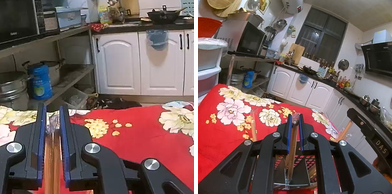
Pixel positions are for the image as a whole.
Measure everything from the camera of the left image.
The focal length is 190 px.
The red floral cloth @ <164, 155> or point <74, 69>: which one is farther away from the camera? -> point <74, 69>
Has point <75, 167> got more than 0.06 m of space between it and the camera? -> Yes
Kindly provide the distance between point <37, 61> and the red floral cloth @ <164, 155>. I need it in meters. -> 1.40
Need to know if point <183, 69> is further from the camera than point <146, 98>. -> No
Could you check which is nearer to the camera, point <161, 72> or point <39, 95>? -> point <39, 95>
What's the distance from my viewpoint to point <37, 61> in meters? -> 1.56
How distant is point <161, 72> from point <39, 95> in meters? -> 1.09
